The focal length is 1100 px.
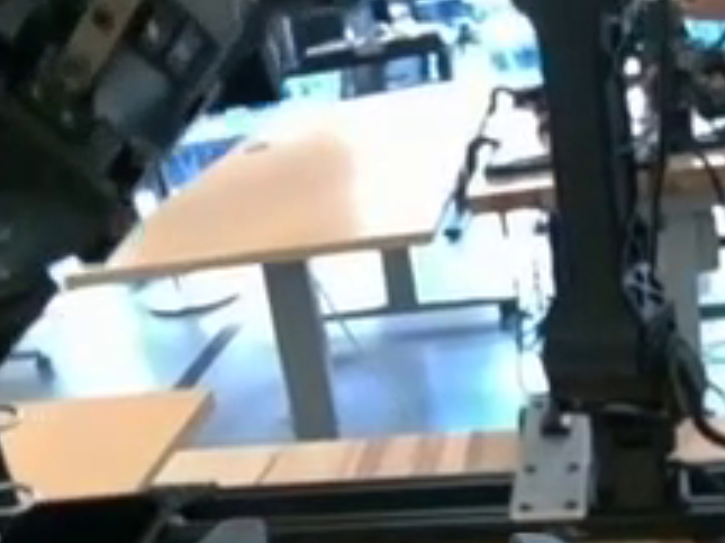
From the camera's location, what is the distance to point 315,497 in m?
0.821

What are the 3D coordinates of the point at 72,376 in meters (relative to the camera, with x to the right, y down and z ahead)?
(-0.933, 0.337, 3.430)

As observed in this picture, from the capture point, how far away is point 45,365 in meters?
3.575

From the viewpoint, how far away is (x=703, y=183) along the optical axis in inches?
82.19

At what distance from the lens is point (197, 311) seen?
3638 mm

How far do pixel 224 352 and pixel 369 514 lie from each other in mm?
2589

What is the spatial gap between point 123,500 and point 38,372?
3230 mm

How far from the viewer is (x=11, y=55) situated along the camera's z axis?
0.300m

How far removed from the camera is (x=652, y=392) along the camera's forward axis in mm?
690

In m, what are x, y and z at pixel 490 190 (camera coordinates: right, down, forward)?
(0.238, -0.148, 2.137)

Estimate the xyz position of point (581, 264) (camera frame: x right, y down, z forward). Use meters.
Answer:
(0.131, -0.002, 0.680)

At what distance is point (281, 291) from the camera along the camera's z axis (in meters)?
2.290

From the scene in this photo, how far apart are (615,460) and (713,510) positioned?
6.9 cm

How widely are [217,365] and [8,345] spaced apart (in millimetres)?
2986

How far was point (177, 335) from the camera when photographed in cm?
360.6

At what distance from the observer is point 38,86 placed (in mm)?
292
